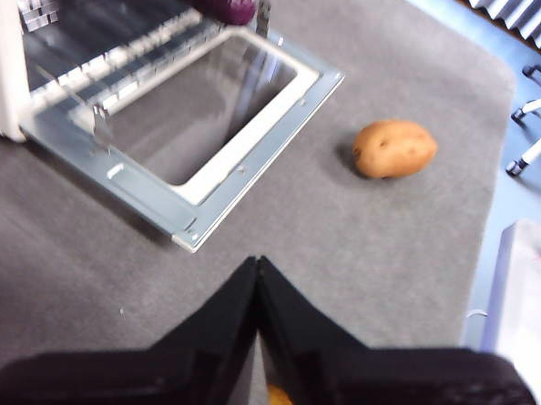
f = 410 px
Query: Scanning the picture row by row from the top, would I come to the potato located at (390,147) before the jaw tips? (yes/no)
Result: Yes.
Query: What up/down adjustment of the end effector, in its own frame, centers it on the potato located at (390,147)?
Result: 38 millimetres down.
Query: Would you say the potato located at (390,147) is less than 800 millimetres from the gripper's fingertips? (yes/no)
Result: Yes.
